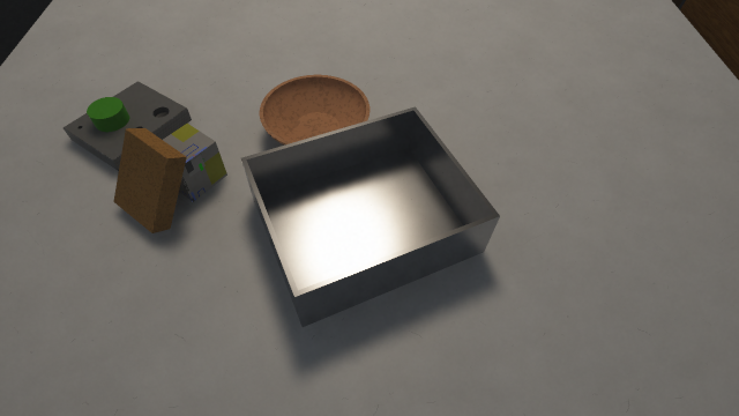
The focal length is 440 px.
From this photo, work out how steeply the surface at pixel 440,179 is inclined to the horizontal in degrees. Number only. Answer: 90
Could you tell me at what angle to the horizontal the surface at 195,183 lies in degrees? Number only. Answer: 90
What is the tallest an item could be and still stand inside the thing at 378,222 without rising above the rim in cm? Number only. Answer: 5.4
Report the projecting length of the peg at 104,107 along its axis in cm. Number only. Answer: 1.8
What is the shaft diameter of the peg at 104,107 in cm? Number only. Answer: 3.6
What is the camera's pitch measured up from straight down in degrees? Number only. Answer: 37
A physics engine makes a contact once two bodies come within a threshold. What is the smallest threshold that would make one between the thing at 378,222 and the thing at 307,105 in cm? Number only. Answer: 0.6
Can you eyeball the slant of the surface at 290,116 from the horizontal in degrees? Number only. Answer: 31
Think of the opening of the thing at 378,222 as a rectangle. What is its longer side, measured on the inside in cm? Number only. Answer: 17.2
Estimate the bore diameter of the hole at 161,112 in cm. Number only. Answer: 1.8
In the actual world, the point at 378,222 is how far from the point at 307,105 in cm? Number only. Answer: 18.2
